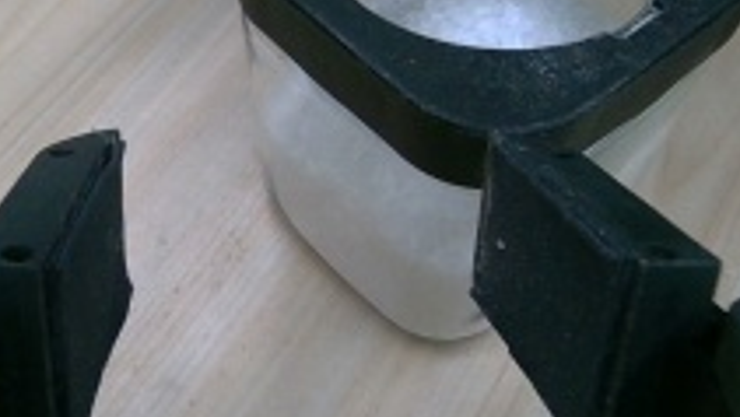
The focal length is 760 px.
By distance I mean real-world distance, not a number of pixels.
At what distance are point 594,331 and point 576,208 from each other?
13mm

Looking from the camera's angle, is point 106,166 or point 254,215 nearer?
point 106,166

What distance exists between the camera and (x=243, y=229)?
0.194 metres

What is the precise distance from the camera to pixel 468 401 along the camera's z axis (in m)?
0.173

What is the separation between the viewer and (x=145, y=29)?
0.231m

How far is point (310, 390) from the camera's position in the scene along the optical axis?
0.172 m

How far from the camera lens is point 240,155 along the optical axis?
0.676ft

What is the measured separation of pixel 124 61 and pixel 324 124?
0.368ft

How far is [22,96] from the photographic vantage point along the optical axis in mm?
215

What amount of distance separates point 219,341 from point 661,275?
4.82 inches

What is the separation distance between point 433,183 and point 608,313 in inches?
2.09

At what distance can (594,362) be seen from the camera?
80 millimetres

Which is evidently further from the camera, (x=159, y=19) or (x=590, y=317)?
(x=159, y=19)

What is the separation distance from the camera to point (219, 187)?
7.89 inches

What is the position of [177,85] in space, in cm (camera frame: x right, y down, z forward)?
(-5.7, -3.6, 21.9)

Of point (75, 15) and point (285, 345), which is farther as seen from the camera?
point (75, 15)

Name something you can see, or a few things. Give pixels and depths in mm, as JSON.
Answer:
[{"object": "black collar", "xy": [492, 89], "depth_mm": 113}]

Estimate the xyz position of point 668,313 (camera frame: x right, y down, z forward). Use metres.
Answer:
(0.027, 0.010, 0.076)
